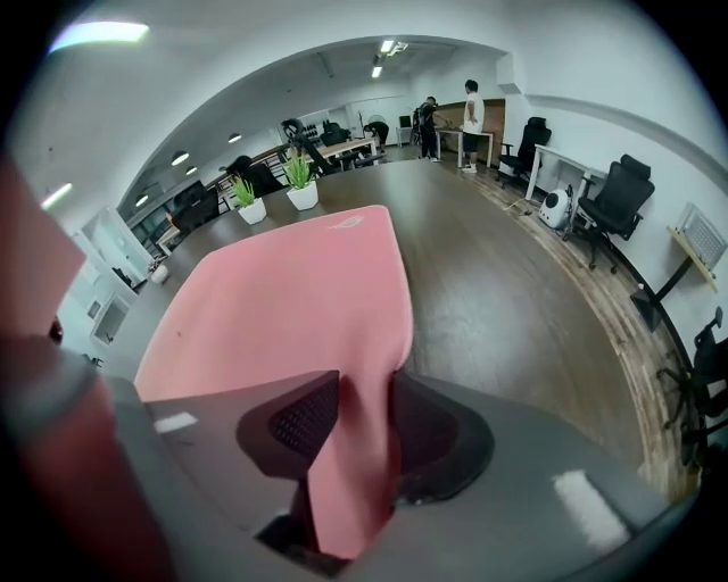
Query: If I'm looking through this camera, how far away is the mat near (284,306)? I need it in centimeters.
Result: Depth: 16.6 centimeters.
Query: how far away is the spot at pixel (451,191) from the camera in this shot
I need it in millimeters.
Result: Close to 288 millimeters.
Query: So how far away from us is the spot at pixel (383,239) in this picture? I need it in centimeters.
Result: 20.8 centimeters from the camera.
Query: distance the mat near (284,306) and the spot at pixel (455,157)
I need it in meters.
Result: The distance is about 5.179 meters.
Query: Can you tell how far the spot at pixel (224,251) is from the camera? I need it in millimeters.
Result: Maybe 302 millimeters.
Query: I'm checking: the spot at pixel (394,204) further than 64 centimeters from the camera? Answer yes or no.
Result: no
